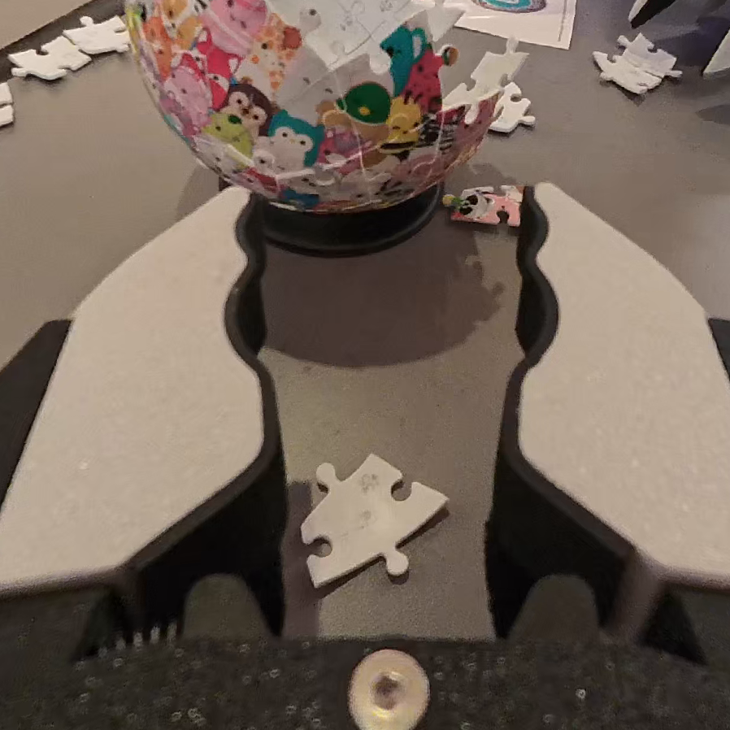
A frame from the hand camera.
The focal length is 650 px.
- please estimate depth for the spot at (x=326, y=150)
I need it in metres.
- 0.174 metres
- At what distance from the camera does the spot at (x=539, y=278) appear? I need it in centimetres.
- 9.7 centimetres
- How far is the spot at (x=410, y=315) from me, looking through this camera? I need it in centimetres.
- 22.7 centimetres
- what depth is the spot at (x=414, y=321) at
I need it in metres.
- 0.225 metres
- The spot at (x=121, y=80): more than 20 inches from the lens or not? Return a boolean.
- false
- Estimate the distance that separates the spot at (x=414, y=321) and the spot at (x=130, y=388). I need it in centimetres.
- 14.9 centimetres
